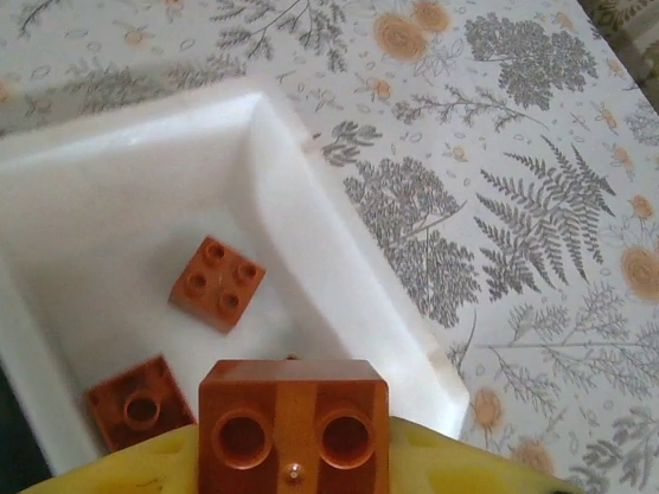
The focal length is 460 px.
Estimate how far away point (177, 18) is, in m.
0.268
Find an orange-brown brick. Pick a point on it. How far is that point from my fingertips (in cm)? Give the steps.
Where the fingertips would meet: pixel (295, 445), depth ≈ 9.4 cm
Orange-brown brick: pixel (294, 466), depth ≈ 7.5 cm
Ahead = object depth - fingertip depth = 7.5 - 9.4 = -1.9 cm
Right of the fingertips ≈ 0.0 cm
Down from the fingertips ≈ -0.4 cm
Straight-line distance = sqrt(ahead^2 + right^2 + down^2) = sqrt((-1.9)^2 + 0.0^2 + (-0.4)^2) = 1.9 cm
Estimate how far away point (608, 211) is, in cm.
33.0
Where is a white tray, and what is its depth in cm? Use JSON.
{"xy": [72, 223], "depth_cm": 18.0}
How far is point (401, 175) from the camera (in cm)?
28.2
